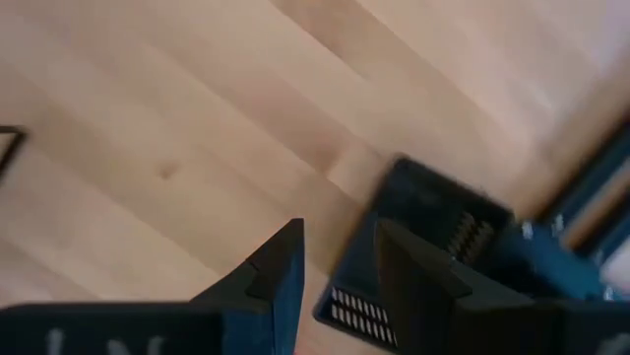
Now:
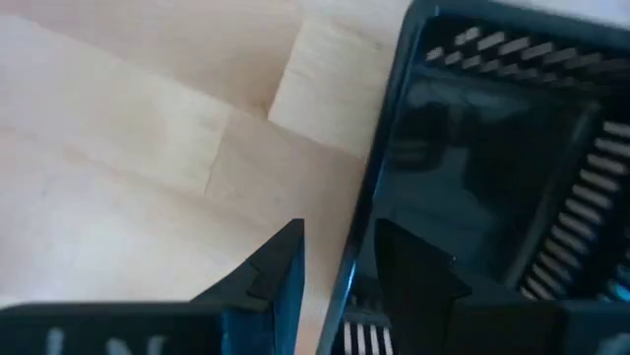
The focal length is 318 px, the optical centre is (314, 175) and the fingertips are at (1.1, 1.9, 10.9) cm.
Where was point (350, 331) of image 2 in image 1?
[344, 300]
